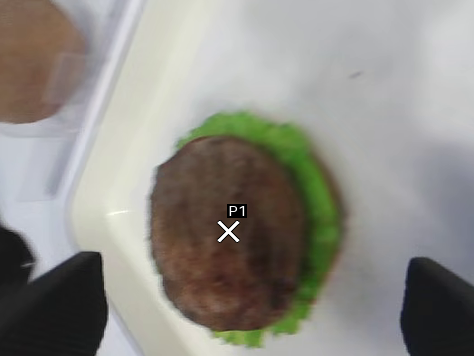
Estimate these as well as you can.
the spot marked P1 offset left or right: 1.3 centimeters to the left
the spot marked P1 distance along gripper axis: 5.5 centimeters
